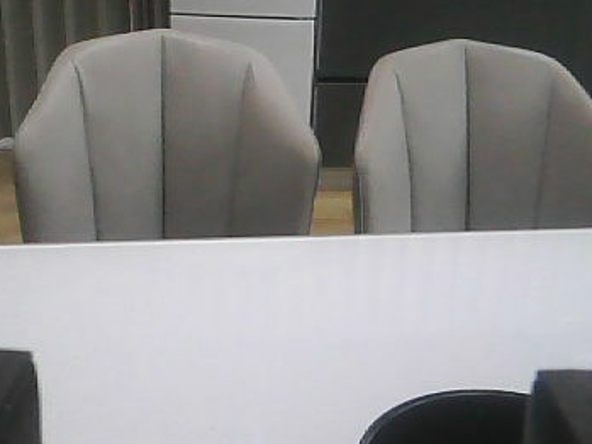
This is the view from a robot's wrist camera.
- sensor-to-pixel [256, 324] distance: 76.5 centimeters
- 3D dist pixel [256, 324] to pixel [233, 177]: 68.3 centimeters
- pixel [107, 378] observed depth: 66.4 centimeters
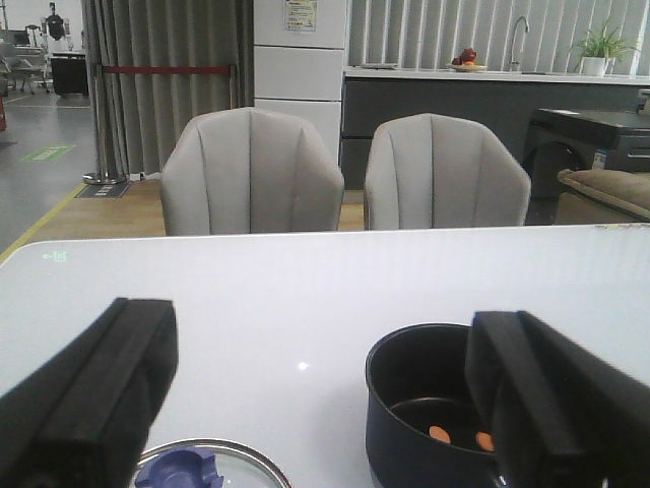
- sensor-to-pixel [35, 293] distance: 70.6 centimeters
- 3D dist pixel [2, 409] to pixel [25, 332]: 64.2 centimeters
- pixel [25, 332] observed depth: 61.4 centimeters
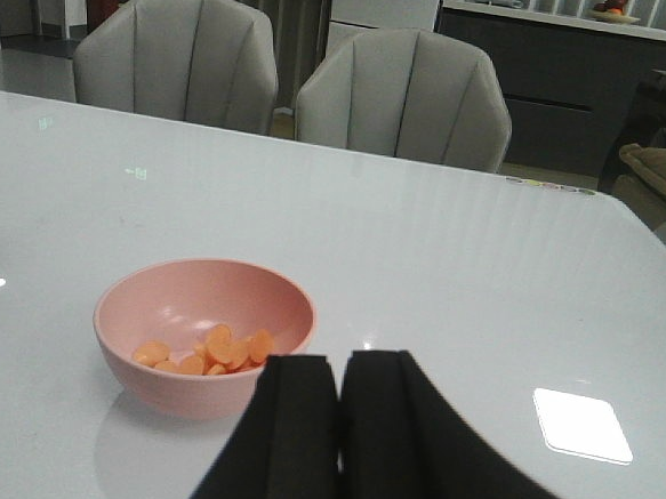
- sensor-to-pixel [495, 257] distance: 63.2 centimeters
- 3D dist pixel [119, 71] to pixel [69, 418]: 120.9 centimeters
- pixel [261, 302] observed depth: 41.3 centimeters
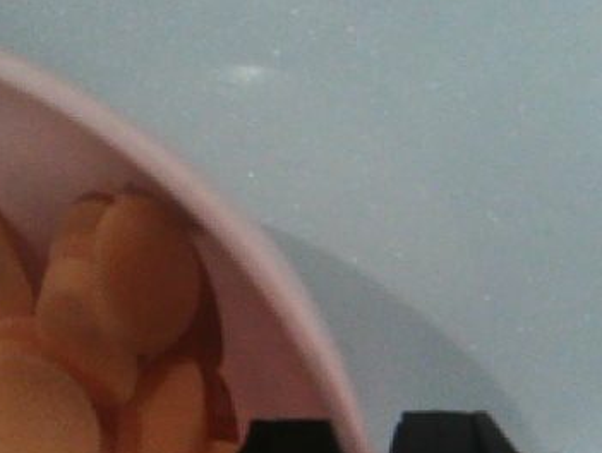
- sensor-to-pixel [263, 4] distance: 14.8 centimeters
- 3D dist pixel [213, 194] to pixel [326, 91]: 2.7 centimeters
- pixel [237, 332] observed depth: 13.8 centimeters
